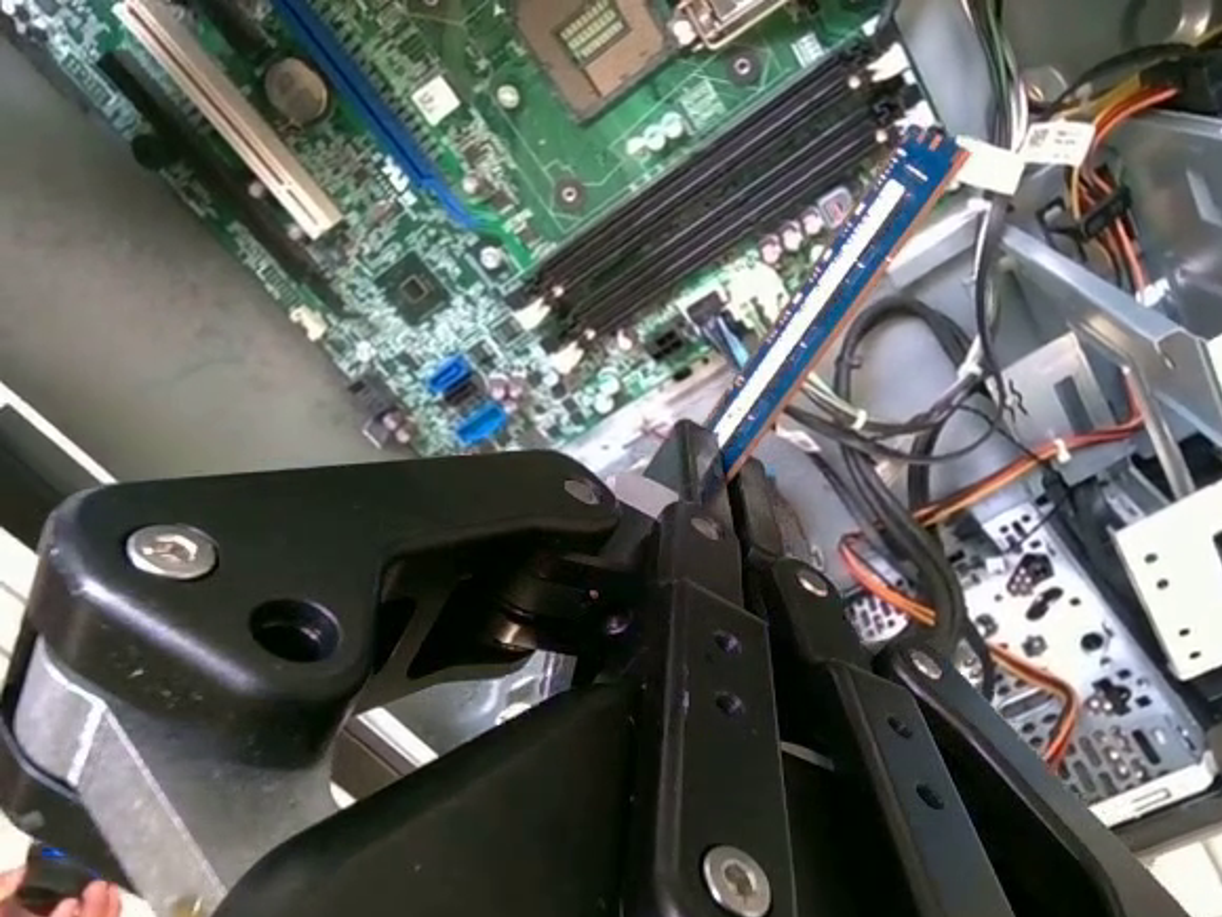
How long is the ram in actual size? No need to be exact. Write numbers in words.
Seven centimetres

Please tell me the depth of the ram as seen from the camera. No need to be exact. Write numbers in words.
Fifteen centimetres

